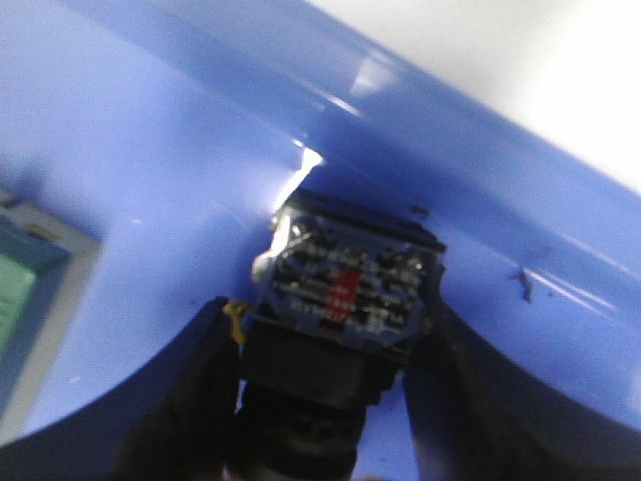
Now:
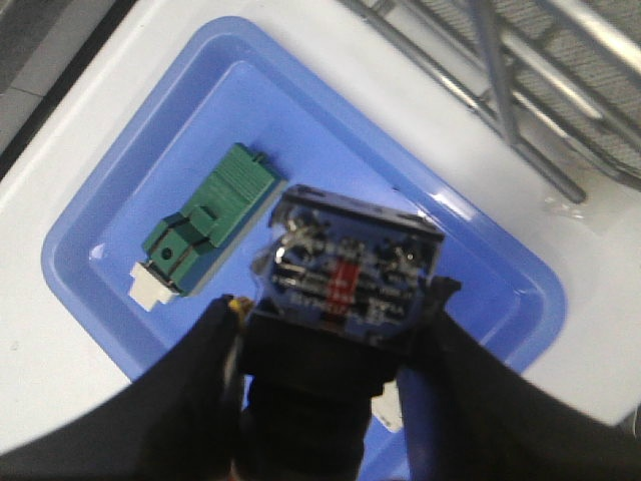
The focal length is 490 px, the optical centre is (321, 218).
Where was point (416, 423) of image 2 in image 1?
on the gripper
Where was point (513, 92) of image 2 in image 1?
out of view
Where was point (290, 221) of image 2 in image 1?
moved
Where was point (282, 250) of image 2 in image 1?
moved
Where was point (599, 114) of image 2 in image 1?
out of view
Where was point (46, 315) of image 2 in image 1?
out of view
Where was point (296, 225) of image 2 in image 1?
moved
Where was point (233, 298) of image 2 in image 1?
on the gripper
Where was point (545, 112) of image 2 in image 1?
out of view
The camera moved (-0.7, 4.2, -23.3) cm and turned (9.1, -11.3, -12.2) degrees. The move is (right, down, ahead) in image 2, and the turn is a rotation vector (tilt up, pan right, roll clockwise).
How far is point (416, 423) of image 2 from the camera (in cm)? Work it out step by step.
Match in image 1: it moves with the camera, so can't triangulate
Estimated depth ≈ 10.2 cm
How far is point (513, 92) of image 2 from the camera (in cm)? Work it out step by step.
Match in image 1: out of view, so can't triangulate
Estimated depth ≈ 26.4 cm
